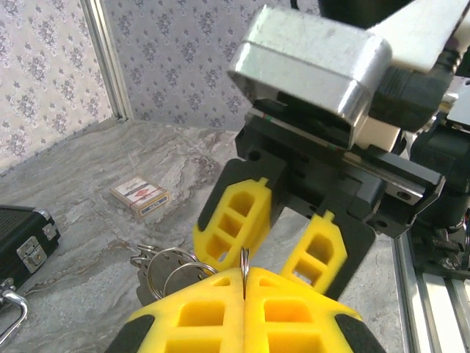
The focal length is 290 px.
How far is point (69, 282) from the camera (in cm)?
35.0
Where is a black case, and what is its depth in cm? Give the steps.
Location: (30, 234)
Opposite edges: (30, 207), (30, 276)
Size in the image = 276 - 207 = 69 px
Real size ≈ 8.5 cm
Depth = focal length · real size / size in the image = 290 · 8.5 / 69 = 35.7 cm
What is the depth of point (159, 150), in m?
0.629
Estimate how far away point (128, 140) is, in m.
0.680
